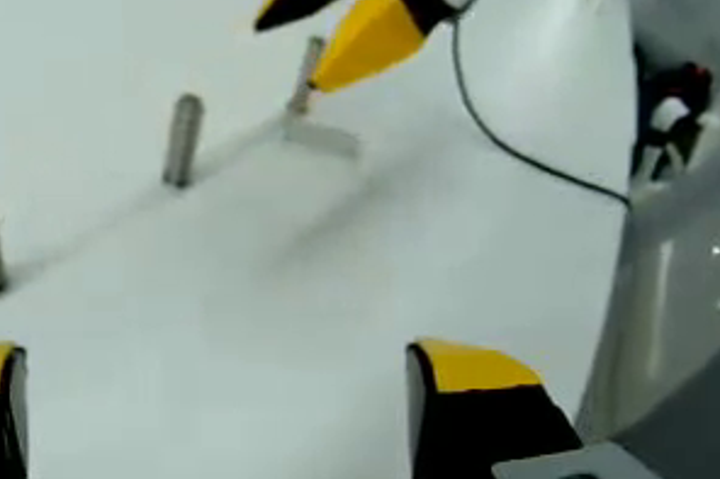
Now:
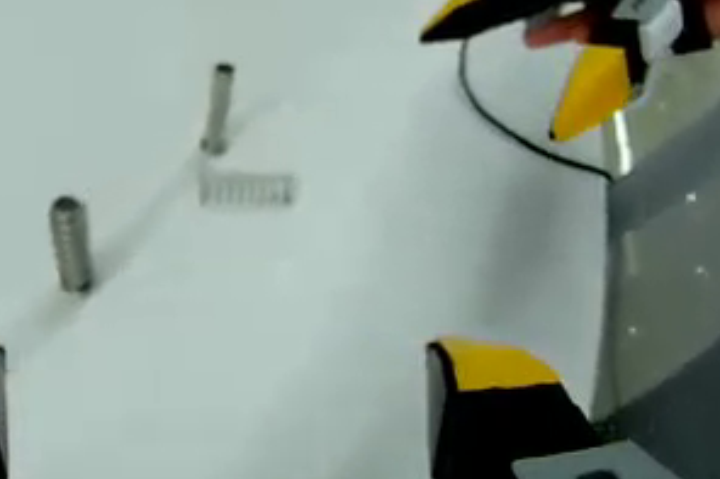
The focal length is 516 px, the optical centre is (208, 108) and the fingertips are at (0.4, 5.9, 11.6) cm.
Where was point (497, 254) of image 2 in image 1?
[507, 265]
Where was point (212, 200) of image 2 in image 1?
[295, 142]
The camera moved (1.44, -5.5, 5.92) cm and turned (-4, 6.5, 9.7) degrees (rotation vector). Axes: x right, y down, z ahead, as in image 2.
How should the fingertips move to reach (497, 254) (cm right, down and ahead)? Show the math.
Same point in image 1: (507, 265)
Lens distortion: too large to triangulate
Depth by eye ≈ 26.1 cm
Right of the camera ≈ 17.0 cm
Down from the camera ≈ 8.6 cm
Offset = (right, down, depth) - fingertips = (17.0, 8.6, 26.1) - (0.4, 5.9, 11.6) = (16.6, 2.7, 14.5) cm
If I closed now, would that point be between the fingertips? no
